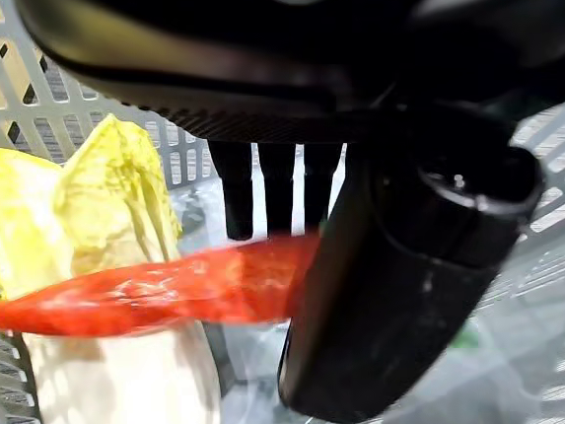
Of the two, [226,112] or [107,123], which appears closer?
[226,112]

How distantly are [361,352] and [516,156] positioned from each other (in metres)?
0.053

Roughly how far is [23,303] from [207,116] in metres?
0.104

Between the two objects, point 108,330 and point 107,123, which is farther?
point 107,123

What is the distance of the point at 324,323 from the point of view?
0.070 m

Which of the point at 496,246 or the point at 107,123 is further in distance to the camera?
the point at 107,123

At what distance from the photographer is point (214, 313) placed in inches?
3.96

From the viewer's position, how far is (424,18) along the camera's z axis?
1.61 inches

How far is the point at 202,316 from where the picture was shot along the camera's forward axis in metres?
0.102

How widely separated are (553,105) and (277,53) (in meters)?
0.047

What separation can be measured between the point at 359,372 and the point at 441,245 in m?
0.043

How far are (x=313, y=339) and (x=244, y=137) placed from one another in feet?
0.172

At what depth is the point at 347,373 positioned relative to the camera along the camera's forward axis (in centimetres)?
7.5

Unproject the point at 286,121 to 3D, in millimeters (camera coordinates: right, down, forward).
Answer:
(1, -18, 61)

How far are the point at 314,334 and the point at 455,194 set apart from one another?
1.87 inches

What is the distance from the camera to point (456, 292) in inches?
2.17

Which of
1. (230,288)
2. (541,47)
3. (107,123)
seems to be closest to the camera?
(541,47)

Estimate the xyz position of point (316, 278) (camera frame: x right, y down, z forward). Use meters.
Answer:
(0.008, 0.017, 0.075)

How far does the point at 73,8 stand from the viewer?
0.145 feet

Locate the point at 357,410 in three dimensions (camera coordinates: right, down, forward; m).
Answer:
(0.021, 0.055, 0.081)

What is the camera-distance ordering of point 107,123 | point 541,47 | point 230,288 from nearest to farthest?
1. point 541,47
2. point 230,288
3. point 107,123

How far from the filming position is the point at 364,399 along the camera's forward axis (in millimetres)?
78

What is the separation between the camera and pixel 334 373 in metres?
0.076
